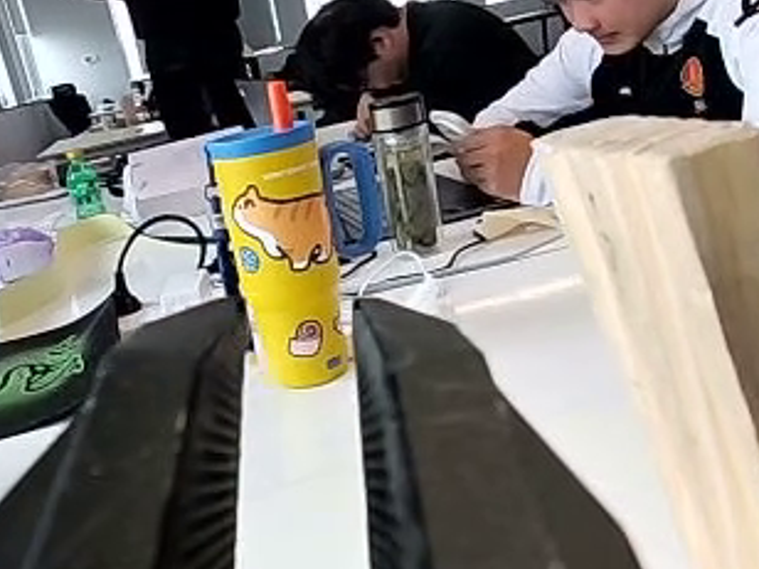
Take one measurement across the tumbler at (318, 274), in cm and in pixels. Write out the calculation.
True size ≈ 19.8 cm
Edge pixels: (286, 132), (340, 372)
Apparent size = √((340 - 286)² + (372 - 132)²) = 246 px
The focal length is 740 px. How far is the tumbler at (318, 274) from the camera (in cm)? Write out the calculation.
Distance from the camera = focal length × true size / apparent size = 740 × 19.8 / 246 = 59.6 cm
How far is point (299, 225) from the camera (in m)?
0.56
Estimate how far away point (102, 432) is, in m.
0.07
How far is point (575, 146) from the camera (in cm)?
12.6
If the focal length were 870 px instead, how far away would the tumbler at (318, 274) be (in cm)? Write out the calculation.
Distance from the camera = focal length × true size / apparent size = 870 × 19.8 / 246 = 70.0 cm
